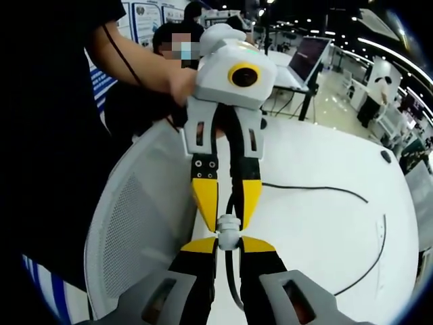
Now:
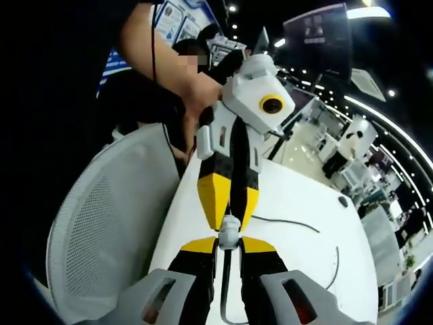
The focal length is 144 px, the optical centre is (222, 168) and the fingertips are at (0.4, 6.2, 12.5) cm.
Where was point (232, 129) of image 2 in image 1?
[213, 120]
